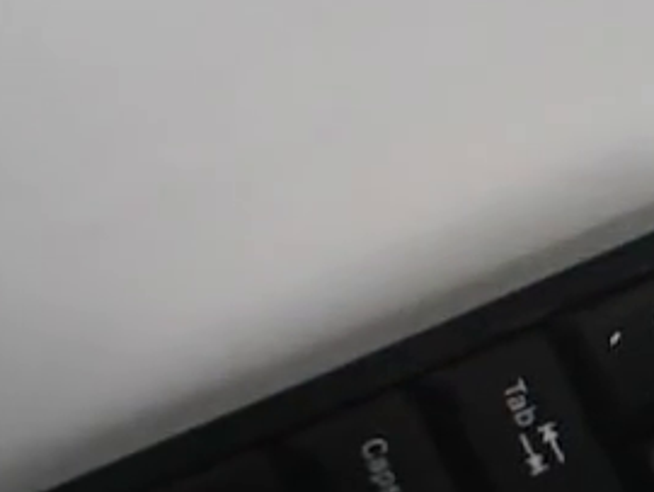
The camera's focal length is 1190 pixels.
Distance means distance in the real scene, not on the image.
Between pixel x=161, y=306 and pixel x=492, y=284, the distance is 48mm.
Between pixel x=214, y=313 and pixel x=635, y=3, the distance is 87mm.
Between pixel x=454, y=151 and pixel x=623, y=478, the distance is 62mm.
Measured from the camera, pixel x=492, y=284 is 177mm away.
